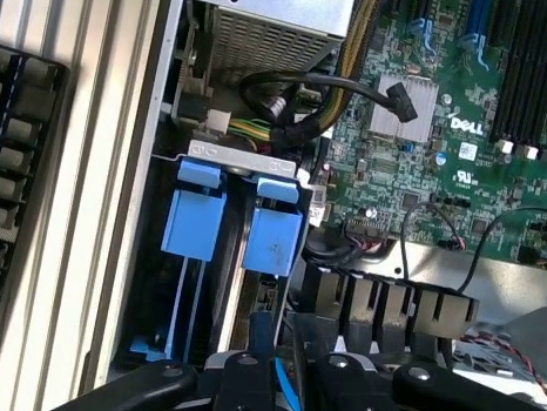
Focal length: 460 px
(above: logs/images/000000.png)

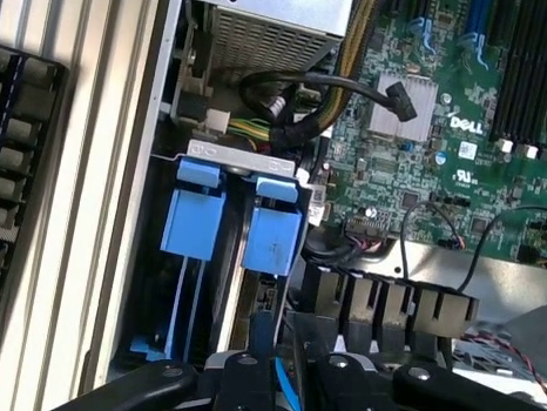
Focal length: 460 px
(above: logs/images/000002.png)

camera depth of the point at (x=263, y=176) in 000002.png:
19.4cm
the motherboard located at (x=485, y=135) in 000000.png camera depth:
35.5cm
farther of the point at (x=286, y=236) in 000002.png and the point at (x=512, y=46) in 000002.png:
the point at (x=512, y=46) in 000002.png
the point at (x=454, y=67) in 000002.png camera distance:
34.5cm
